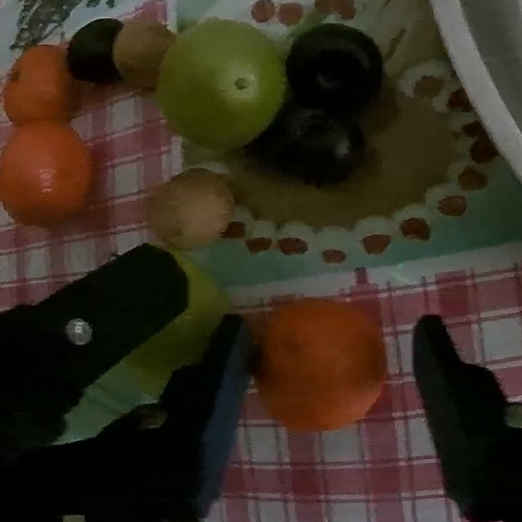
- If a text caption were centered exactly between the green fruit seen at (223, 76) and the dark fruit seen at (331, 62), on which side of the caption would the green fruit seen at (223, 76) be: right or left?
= left
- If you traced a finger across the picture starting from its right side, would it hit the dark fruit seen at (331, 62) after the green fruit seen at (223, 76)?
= no
